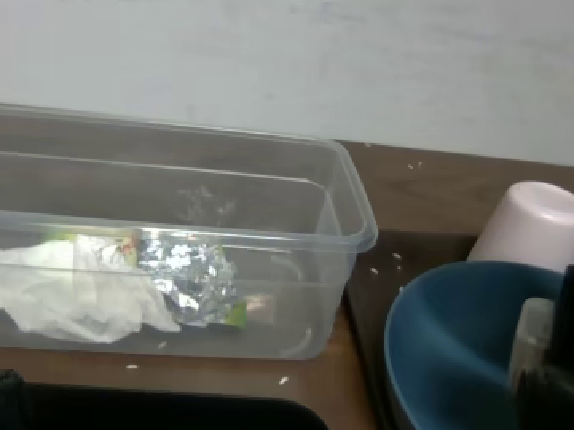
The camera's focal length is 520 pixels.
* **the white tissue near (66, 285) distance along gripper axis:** 15.4 cm.
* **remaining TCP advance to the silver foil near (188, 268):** 15.6 cm.
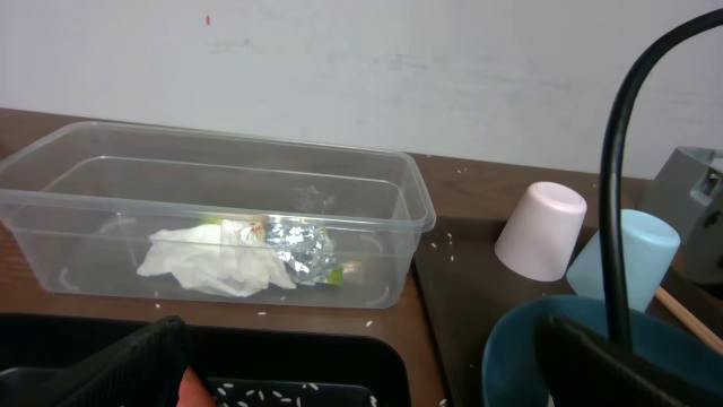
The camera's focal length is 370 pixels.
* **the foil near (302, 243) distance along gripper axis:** 15.8 cm.
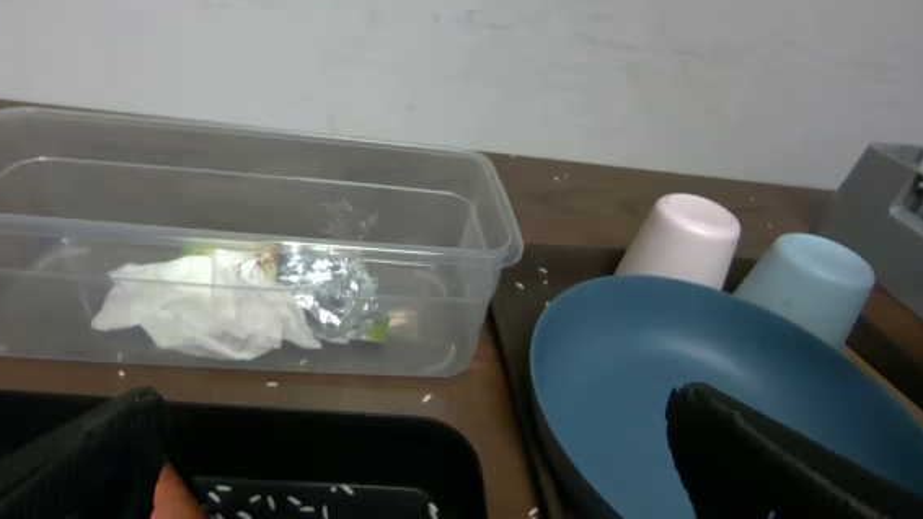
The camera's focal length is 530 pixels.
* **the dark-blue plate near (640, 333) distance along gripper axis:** 20.8 cm.
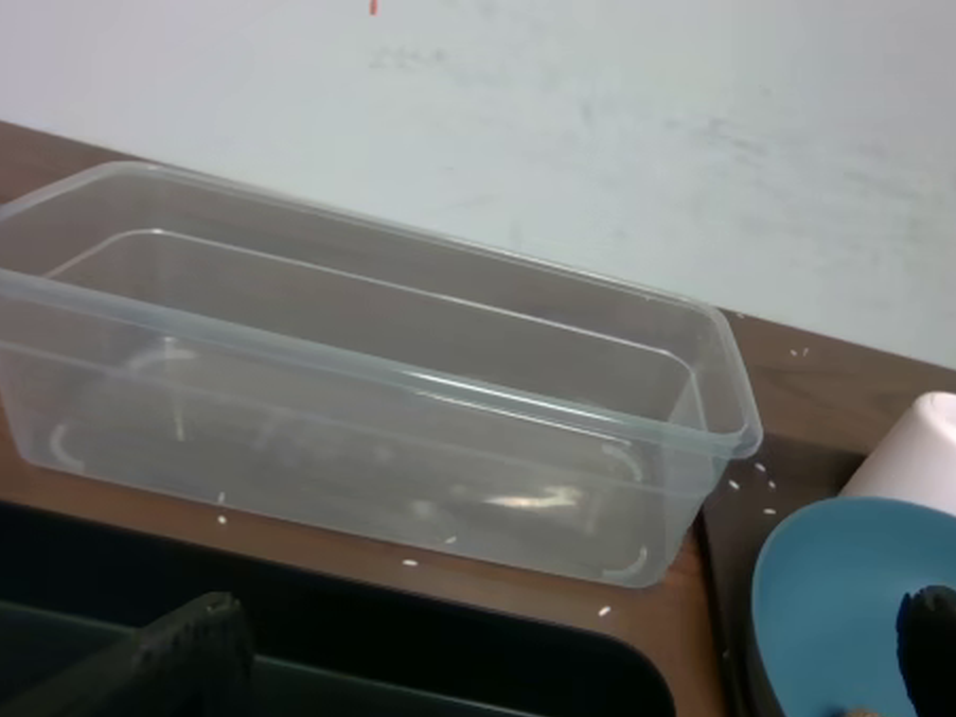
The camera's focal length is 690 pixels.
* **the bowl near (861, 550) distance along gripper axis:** 20.0 cm.
